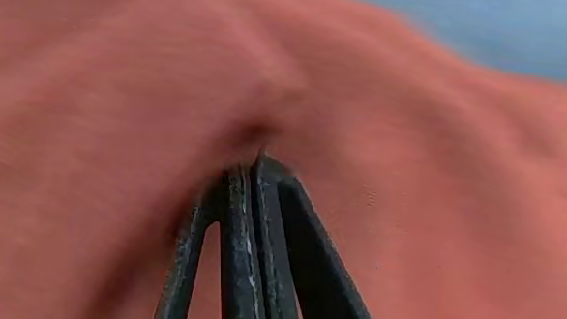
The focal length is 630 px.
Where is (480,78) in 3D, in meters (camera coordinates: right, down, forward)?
(0.049, -0.020, 0.171)

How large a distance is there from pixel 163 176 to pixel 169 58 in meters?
0.03

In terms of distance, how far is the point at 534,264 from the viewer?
0.17 meters

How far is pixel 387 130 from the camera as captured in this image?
0.16 meters

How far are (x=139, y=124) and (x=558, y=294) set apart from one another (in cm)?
11.4

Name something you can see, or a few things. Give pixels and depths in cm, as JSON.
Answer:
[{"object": "brown garment", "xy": [6, 127], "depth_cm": 12.6}]

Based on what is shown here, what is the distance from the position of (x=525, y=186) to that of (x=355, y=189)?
0.04m

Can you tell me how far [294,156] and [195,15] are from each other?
0.04 m

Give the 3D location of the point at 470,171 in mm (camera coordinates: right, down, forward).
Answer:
(45, 3, 163)

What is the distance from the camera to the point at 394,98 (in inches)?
6.20

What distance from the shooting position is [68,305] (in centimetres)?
12.8

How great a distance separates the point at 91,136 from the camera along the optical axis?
128mm

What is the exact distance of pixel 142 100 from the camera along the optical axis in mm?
129

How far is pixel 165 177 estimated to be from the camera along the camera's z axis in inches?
4.96

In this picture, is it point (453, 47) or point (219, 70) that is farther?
point (453, 47)

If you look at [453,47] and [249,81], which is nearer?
[249,81]

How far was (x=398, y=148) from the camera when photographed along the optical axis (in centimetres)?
15.8
